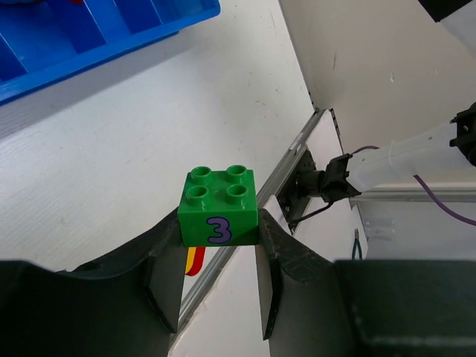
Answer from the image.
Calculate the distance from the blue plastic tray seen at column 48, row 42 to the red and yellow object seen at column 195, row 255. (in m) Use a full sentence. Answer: A string stretched from the blue plastic tray seen at column 48, row 42 to the red and yellow object seen at column 195, row 255 would measure 0.308 m.
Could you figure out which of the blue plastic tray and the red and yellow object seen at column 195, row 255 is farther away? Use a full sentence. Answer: Depth comparison of the blue plastic tray and the red and yellow object seen at column 195, row 255: the farther is the red and yellow object.
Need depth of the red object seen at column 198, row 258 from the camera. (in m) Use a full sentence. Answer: In this image, the depth of the red object seen at column 198, row 258 is roughly 0.423 m.
